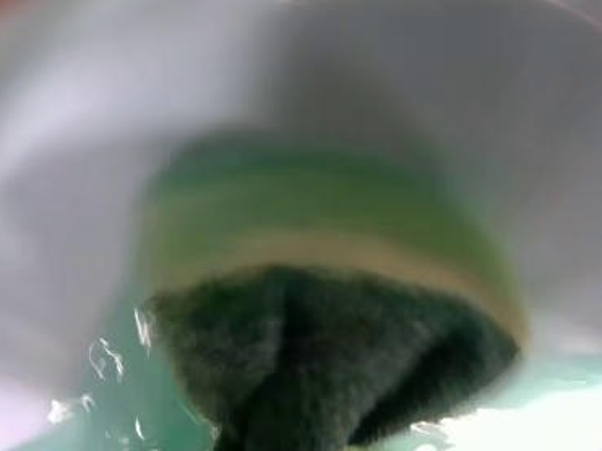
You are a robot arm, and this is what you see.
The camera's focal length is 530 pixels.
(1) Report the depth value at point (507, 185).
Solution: 102 mm
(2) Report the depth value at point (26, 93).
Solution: 75 mm
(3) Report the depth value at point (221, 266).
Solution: 93 mm
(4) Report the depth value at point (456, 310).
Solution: 108 mm
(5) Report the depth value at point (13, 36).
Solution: 71 mm
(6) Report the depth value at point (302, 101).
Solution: 86 mm
